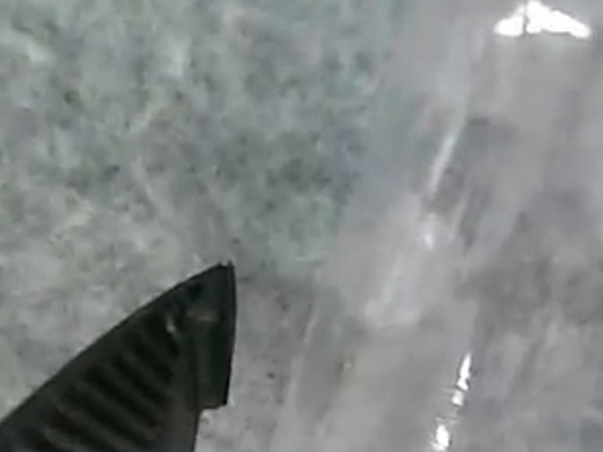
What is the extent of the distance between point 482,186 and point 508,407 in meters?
0.033

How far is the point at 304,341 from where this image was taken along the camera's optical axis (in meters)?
0.132

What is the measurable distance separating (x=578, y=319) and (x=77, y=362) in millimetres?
68

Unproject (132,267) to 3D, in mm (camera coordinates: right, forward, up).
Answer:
(-24, 127, -6)

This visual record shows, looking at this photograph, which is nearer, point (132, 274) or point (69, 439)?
point (69, 439)

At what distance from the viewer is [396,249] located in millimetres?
124

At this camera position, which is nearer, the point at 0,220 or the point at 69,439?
the point at 69,439

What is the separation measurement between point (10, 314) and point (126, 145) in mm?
31

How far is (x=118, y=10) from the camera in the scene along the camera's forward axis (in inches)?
4.46

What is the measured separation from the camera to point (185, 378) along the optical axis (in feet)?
0.347

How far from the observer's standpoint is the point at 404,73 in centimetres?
11.7

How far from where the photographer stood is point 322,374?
132mm

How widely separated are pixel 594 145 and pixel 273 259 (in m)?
0.047

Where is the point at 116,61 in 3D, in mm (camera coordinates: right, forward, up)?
(-24, 116, 22)

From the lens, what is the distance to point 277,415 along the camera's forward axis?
5.39 inches

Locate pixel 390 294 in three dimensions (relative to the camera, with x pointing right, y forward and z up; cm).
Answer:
(1.3, 12.5, -1.0)

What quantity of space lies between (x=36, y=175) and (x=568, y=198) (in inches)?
2.84

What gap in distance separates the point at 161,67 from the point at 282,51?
0.053ft

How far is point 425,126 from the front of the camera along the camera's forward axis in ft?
0.390

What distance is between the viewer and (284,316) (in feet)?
0.429

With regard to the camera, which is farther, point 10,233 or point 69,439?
point 10,233
